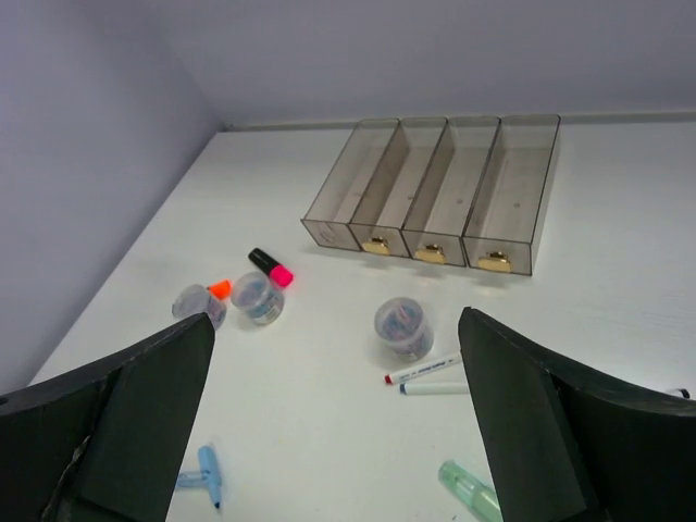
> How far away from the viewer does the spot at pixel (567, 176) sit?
approx. 22.8 inches
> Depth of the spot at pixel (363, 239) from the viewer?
approx. 23.9 inches
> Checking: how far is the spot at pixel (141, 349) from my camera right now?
approx. 4.2 inches
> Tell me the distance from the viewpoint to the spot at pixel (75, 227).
approx. 31.2 inches
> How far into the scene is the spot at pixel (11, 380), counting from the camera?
approx. 29.1 inches
